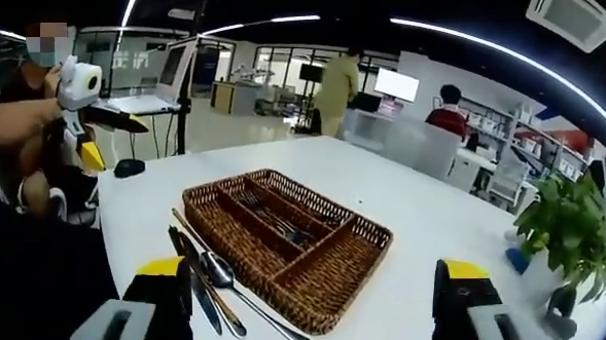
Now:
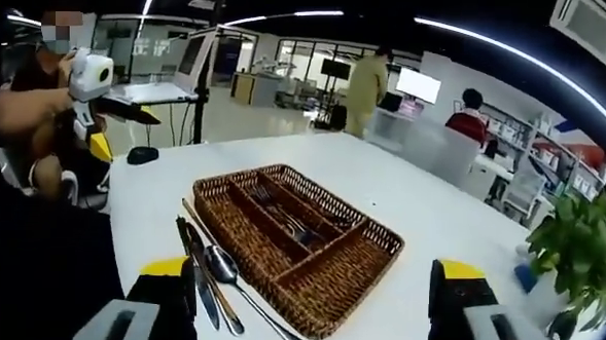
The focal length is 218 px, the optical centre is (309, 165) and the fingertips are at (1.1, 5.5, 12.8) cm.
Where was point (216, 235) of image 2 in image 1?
[209, 242]
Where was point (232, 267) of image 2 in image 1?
[227, 271]
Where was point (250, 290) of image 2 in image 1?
[247, 293]
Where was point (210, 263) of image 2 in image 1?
[206, 269]
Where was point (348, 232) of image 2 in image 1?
[337, 229]
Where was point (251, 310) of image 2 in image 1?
[251, 312]
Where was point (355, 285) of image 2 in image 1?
[349, 279]
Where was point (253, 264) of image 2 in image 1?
[248, 266]
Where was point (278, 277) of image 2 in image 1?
[274, 277]
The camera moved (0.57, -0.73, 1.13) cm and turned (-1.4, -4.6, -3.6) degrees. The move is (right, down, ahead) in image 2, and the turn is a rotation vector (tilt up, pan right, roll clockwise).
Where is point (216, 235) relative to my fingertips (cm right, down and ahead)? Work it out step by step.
Match in image 1: (209, 242)
Lens distortion: too large to triangulate
Depth by eye ~ 32.3 cm
Right of the camera ~ -15.4 cm
Down from the camera ~ 11.7 cm
From the fingertips = (right, down, depth) - fingertips = (-15.4, 11.7, 32.3) - (1.1, 5.5, 12.8) = (-16.5, 6.2, 19.5) cm
If I closed now, would that point be between the fingertips? no
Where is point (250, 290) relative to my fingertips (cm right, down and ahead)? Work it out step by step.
Match in image 1: (247, 293)
Lens distortion: too large to triangulate
Depth by eye ~ 26.2 cm
Right of the camera ~ -8.4 cm
Down from the camera ~ 17.8 cm
From the fingertips = (right, down, depth) - fingertips = (-8.4, 17.8, 26.2) - (1.1, 5.5, 12.8) = (-9.5, 12.3, 13.4) cm
If I closed now, would that point be between the fingertips? no
